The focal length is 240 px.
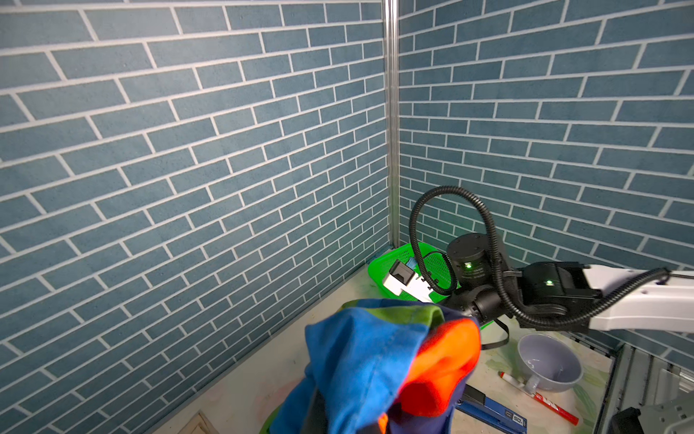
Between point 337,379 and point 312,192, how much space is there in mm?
704

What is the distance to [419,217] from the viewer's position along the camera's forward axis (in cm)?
97.9

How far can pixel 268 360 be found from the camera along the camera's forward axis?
0.74m

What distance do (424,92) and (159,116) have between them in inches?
27.43

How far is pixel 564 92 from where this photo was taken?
519mm

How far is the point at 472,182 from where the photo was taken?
2.483 feet

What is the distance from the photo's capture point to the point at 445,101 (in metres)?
0.71

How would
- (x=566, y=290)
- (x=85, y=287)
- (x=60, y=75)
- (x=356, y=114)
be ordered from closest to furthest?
(x=566, y=290), (x=60, y=75), (x=85, y=287), (x=356, y=114)

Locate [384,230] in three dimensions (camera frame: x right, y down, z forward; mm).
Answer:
(208, -18, 1087)

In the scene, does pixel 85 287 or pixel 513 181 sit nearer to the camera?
pixel 85 287

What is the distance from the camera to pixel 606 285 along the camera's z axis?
0.30 m

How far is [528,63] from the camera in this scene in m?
0.54

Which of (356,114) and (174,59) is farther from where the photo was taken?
(356,114)

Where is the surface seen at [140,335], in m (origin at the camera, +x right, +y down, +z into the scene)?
(-0.443, 0.208, 0.544)

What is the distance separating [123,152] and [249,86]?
10.71 inches

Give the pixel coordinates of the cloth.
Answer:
(368, 360)

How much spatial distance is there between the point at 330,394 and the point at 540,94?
2.450 ft

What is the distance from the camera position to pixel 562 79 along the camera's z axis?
513mm
